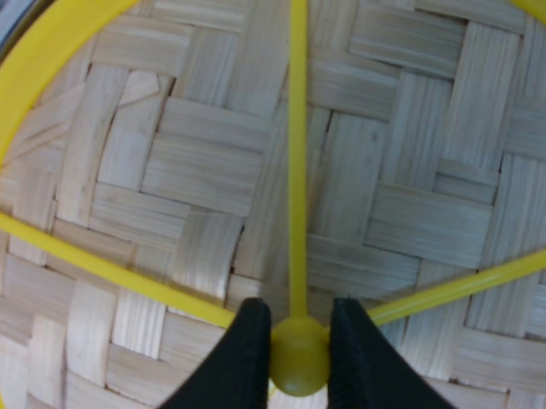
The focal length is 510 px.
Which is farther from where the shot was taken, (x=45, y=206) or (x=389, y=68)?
(x=45, y=206)

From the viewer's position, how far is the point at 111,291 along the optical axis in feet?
0.432

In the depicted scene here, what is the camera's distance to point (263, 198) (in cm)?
12.6

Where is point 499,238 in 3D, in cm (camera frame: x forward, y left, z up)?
(10.9, -4.9, -0.7)

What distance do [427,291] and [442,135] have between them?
0.034 metres

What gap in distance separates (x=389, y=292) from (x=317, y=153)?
0.037 meters

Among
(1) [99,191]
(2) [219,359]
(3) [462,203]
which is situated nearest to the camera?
(2) [219,359]

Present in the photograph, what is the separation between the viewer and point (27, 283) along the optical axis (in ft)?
0.454

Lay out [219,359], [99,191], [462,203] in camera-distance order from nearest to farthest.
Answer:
[219,359], [462,203], [99,191]

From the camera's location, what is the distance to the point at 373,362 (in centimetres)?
8.6

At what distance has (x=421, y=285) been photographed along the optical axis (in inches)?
4.38

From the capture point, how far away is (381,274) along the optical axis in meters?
0.113

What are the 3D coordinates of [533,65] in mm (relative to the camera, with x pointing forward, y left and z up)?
(120, -61, 33)

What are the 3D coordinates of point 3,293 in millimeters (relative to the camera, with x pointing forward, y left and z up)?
(141, 73, -24)

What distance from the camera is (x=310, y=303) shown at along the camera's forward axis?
126 millimetres

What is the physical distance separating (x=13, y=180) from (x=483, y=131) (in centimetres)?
12.1

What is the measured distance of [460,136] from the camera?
0.366ft

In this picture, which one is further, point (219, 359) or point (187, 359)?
point (187, 359)

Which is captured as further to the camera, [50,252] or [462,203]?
[50,252]

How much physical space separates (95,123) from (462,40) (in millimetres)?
91

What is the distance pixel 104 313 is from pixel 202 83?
63mm

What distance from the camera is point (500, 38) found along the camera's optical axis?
0.395ft

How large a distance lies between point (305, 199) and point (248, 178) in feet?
0.050
